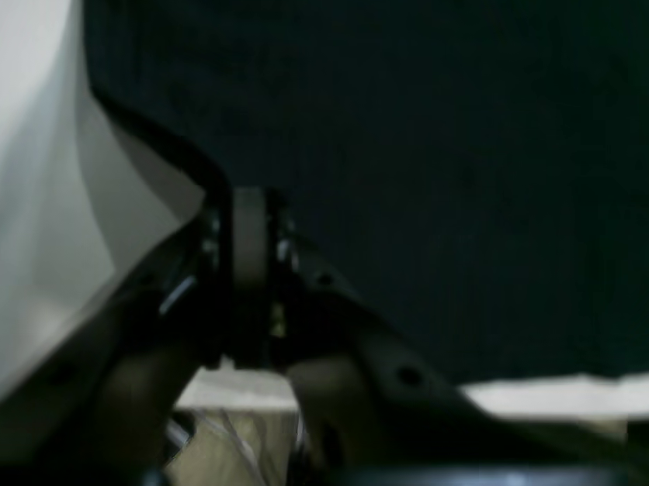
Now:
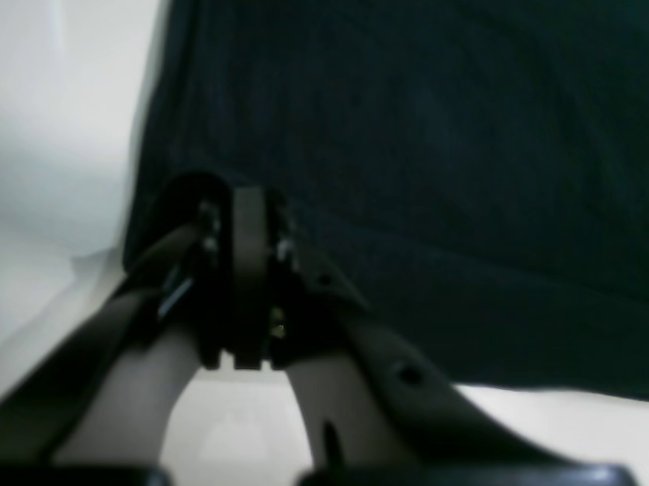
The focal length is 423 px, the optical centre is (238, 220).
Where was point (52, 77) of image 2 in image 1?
out of view
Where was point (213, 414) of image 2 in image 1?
hidden
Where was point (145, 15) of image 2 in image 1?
out of view
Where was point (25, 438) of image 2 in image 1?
on the gripper
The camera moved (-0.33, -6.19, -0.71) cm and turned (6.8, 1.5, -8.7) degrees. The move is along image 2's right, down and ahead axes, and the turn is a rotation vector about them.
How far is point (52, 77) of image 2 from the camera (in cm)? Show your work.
Same point in image 1: out of view, so can't triangulate
Depth ≈ 18.6 cm
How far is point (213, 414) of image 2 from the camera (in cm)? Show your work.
Same point in image 1: hidden, so can't triangulate
Depth ≈ 17.1 cm
